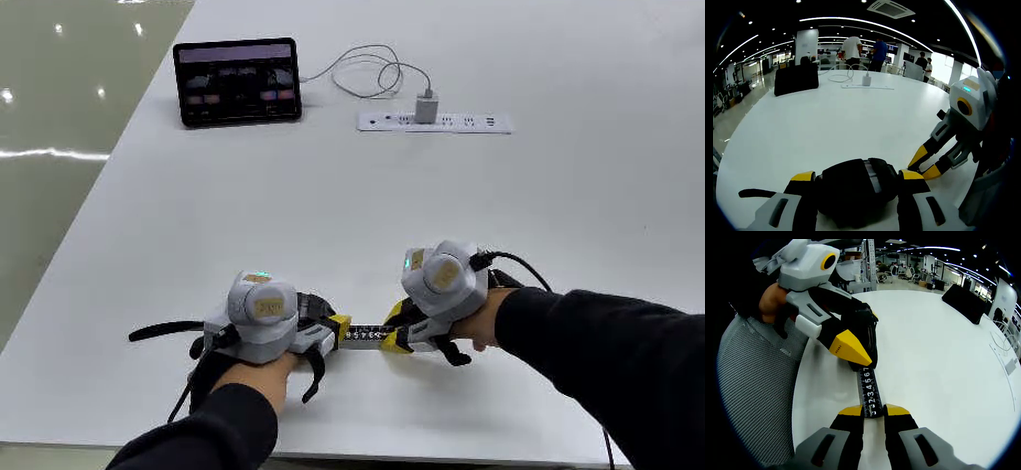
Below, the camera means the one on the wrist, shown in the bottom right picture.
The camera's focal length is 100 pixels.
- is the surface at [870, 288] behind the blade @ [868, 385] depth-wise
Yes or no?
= Yes.
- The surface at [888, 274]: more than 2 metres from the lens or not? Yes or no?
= Yes.
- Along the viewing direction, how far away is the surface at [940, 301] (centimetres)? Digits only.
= 35.8
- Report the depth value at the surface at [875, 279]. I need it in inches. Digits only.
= 28.8
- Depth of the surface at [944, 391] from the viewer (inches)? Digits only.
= 4.9
